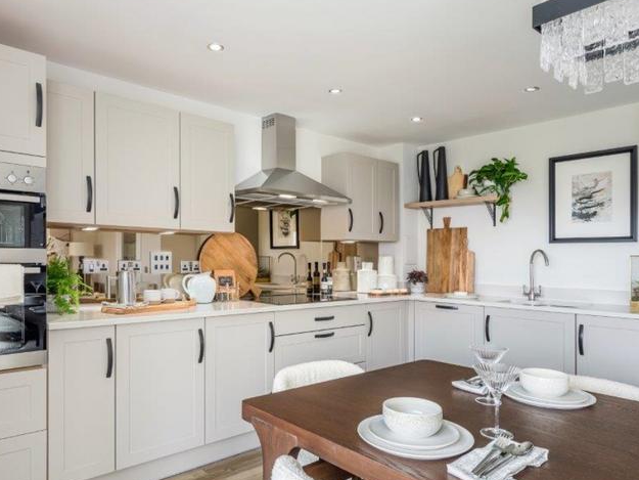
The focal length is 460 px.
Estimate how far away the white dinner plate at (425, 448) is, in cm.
110.4
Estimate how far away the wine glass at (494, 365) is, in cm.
140.8
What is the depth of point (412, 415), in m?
1.153
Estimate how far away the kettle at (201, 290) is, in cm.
305.3
